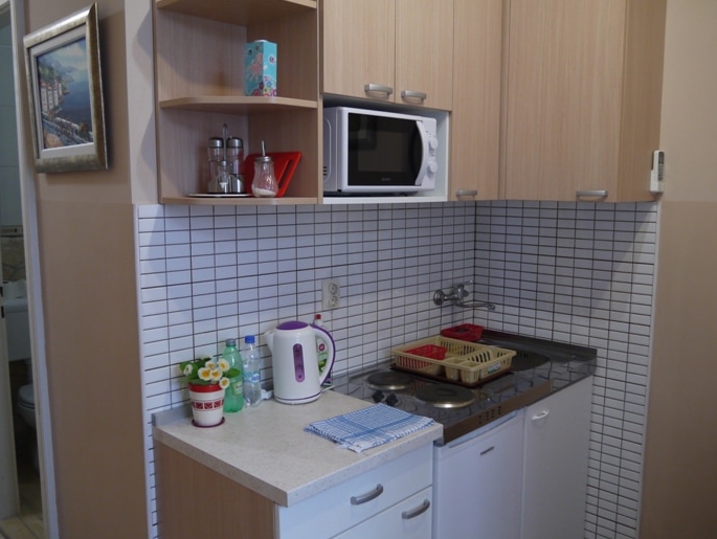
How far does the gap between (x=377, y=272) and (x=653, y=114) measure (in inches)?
45.1

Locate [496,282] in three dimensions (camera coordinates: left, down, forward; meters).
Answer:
(-0.63, 0.06, 2.85)

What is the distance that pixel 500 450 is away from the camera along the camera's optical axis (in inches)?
80.9

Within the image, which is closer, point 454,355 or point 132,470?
point 132,470

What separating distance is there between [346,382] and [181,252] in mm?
775

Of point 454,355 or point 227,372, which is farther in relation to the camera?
point 454,355

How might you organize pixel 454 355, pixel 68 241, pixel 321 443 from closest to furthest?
pixel 321 443 < pixel 68 241 < pixel 454 355

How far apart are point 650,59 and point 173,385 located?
1.91 meters

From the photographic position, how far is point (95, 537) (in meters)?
2.04

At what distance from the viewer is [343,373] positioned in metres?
2.31

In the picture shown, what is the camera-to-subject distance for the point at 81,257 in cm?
195

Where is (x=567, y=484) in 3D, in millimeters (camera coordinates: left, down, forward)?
(-824, 844, 2453)

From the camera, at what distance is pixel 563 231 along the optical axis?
2594 mm

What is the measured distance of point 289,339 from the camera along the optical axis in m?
1.91

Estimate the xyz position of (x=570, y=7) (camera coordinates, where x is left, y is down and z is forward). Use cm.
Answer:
(-72, -89, 213)

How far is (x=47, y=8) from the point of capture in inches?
77.8

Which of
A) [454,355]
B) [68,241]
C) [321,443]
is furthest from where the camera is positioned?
[454,355]

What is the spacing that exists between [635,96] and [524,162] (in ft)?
1.39

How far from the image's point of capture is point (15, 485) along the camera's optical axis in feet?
9.71

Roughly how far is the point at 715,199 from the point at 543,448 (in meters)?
1.07

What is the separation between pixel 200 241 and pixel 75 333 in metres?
0.56

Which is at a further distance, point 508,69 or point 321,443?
point 508,69

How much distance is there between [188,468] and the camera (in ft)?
5.45
